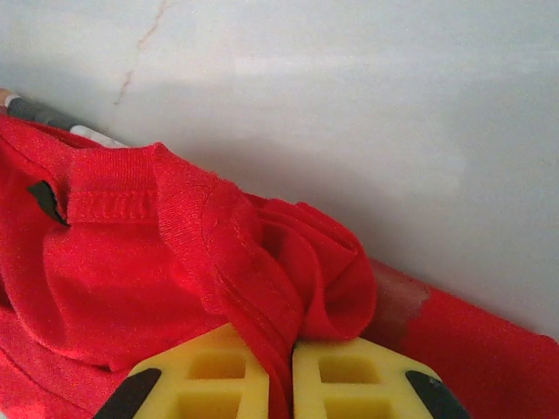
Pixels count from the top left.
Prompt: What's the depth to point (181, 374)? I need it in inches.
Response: 2.5 in.

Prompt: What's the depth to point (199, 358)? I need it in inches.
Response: 2.7 in.

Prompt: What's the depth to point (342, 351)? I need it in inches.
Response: 2.8 in.

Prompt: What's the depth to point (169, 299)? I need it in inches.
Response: 4.0 in.

